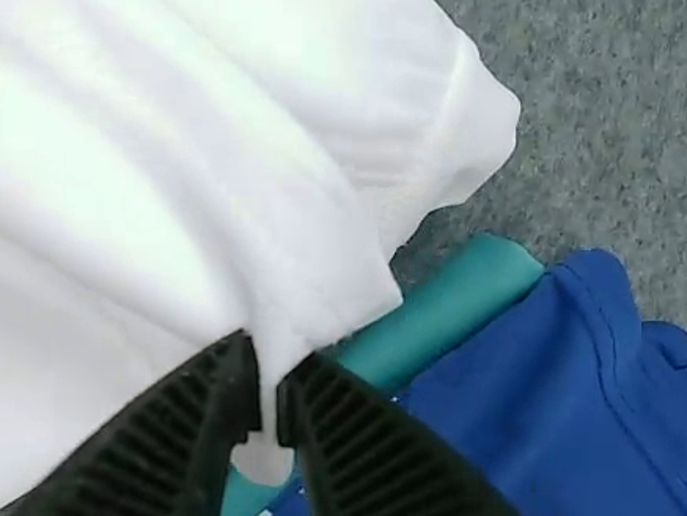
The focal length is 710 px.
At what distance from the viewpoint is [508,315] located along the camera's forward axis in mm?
218

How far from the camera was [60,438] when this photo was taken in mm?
165

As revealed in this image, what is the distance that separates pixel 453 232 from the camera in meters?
0.239

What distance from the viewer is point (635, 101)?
0.275 metres

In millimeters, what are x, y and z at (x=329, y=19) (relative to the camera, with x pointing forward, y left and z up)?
(163, 3, 54)

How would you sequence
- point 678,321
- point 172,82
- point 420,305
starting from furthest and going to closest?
point 678,321, point 420,305, point 172,82

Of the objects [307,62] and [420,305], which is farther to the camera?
[420,305]

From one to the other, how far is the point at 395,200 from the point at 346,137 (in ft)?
0.071

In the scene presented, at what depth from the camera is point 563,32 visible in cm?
24.9

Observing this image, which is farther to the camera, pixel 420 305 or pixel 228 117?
pixel 420 305

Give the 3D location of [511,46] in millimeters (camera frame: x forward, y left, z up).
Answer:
(239, -55, 70)

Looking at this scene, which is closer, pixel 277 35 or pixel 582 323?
pixel 277 35

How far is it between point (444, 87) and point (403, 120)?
0.045 feet

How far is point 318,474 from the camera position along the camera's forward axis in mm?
100

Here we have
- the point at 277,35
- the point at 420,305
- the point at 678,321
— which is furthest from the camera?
the point at 678,321

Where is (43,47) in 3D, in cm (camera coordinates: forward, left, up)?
(13.4, 5.7, 4.0)

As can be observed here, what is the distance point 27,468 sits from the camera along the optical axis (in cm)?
16.9

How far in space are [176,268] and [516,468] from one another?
13.9 cm

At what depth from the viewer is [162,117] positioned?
138 millimetres

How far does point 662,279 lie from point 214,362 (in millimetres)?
238

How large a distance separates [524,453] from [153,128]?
0.156 m

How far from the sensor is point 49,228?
0.139 m

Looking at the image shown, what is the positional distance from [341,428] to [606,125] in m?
0.203
